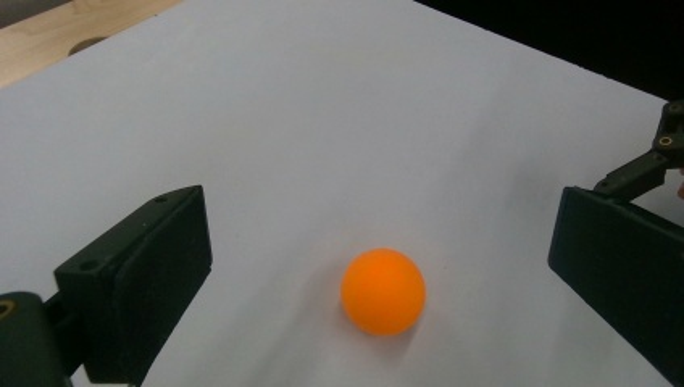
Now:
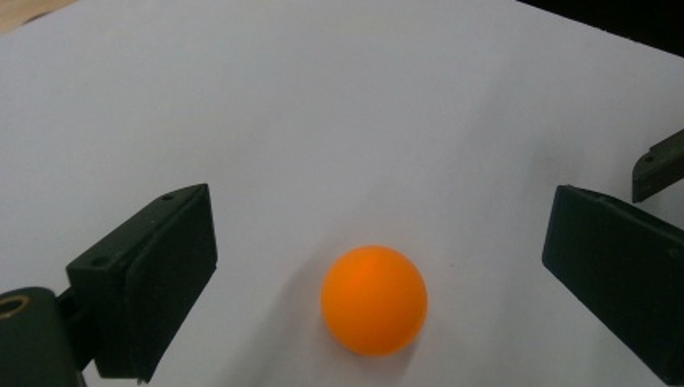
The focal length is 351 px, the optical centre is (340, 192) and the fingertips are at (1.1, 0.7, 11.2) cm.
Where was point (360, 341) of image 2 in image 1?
[373, 323]
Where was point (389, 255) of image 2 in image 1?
[396, 257]
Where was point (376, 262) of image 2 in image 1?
[385, 262]
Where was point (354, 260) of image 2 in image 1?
[367, 260]
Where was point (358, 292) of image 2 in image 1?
[371, 285]
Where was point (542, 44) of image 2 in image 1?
[527, 78]
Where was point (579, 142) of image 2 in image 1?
[555, 166]
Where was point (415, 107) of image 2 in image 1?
[414, 129]
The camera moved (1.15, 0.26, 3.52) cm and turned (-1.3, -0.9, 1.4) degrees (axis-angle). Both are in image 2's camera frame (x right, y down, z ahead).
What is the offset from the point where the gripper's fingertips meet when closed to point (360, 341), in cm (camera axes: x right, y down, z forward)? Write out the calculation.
Match in image 1: (373, 323)
Lens distortion: small
With the camera's turn undone = (373, 323) rotated by (1.3, 0.9, -1.4) degrees = (381, 313)
Disparity in y = 313 - 341 = -28 px
Pixels from centre = 313 - 192 = 121 px
Depth = (focal length * move down - pixels from centre * move ahead) / disparity = (351 * 0.26 - 121 * 3.52) / (-28) = (91.26 - 425.92) / (-28) = -334.66 / (-28) = 12.0 cm
Right of the camera = (x - centre x) * depth / focal length = (360 - 340) * 12.0 / 351 = 0.7 cm
Down from the camera = (y - centre y) * depth / focal length = (341 - 192) * 12.0 / 351 = 5.1 cm
Offset = (right, down, depth) - fingertips = (0.7, 5.1, 12.0) - (1.1, 0.7, 11.2) = (-0.4, 4.4, 0.8) cm
Between the fingers? no
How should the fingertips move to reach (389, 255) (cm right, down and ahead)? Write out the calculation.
Match in image 1: (396, 257)
Lens distortion: small
With the camera's turn undone = (396, 257) rotated by (1.3, 0.9, -1.4) degrees = (403, 248)
Disparity in x = 403 - 389 = 14 px
Pixels from centre = 403 - 340 = 63 px
Depth = (focal length * move right - pixels from centre * move ahead) / disparity = (351 * 1.15 - 63 * 3.52) / 14 = (403.65 - 221.76) / 14 = 181.89 / 14 = 13.0 cm
Right of the camera = (x - centre x) * depth / focal length = (389 - 340) * 13.0 / 351 = 1.8 cm
Down from the camera = (y - centre y) * depth / focal length = (255 - 192) * 13.0 / 351 = 2.3 cm
Offset = (right, down, depth) - fingertips = (1.8, 2.3, 13.0) - (1.1, 0.7, 11.2) = (0.7, 1.6, 1.8) cm
Between the fingers? no
